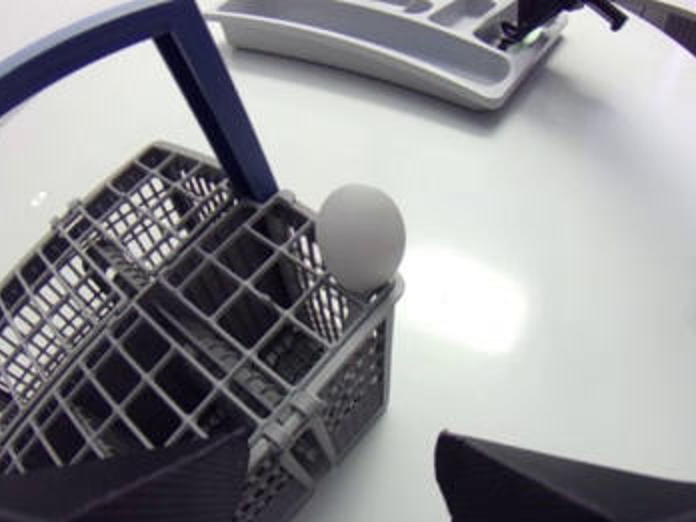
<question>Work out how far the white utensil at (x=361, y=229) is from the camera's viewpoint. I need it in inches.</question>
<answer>5.0 inches</answer>
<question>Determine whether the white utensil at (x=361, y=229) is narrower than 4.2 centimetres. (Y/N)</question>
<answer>Y</answer>
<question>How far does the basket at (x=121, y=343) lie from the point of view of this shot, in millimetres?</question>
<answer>148 millimetres</answer>
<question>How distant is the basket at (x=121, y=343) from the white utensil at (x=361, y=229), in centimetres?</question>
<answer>9.3 centimetres</answer>
